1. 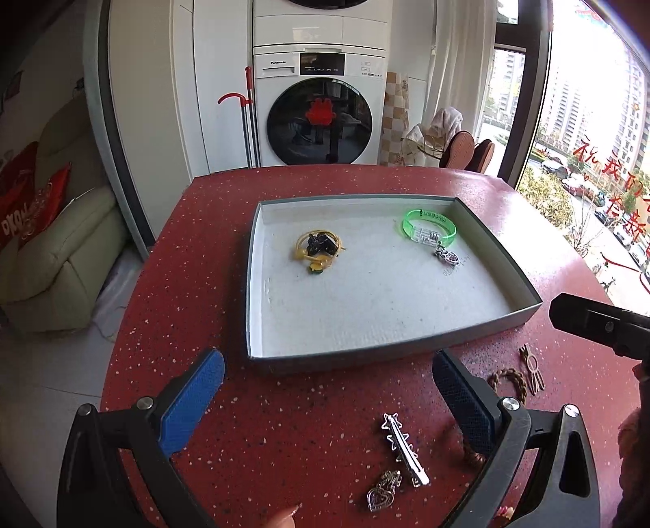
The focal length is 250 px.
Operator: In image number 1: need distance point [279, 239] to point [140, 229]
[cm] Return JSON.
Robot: {"estimate_cm": 97.8}
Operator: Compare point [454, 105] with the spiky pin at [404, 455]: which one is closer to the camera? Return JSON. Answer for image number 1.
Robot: {"estimate": "spiky pin at [404, 455]"}
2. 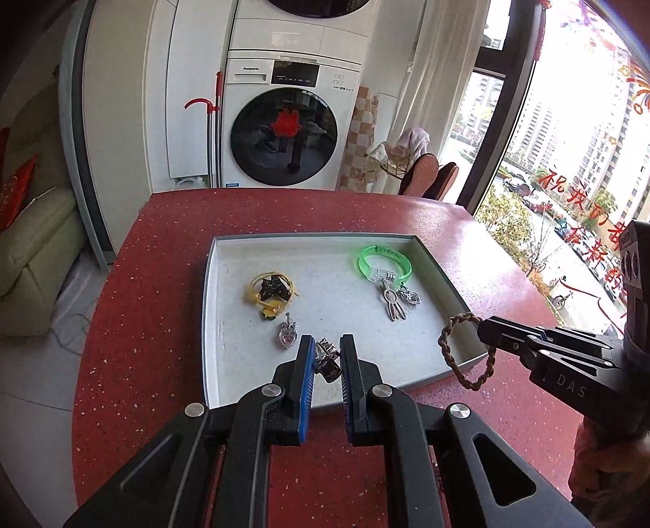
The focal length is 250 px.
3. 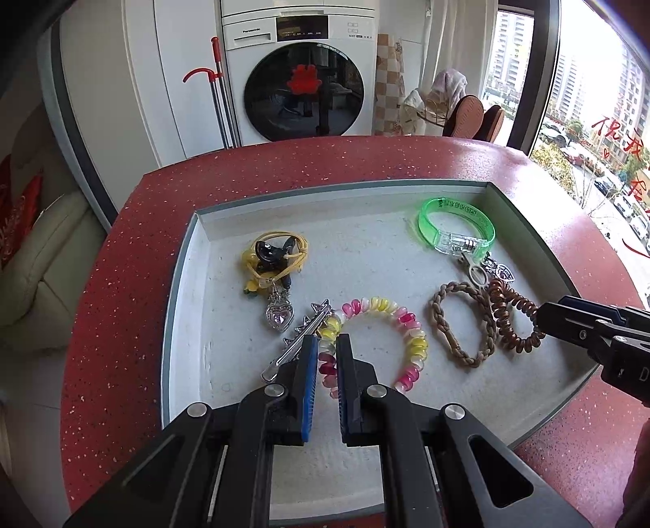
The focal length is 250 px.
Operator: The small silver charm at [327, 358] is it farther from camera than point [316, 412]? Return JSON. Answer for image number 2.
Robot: {"estimate": false}
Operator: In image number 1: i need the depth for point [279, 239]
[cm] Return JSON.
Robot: {"estimate_cm": 29.8}
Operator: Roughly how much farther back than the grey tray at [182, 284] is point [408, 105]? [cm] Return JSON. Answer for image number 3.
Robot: {"estimate_cm": 58.2}
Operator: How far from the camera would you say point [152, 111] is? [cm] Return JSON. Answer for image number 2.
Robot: {"estimate_cm": 57.5}
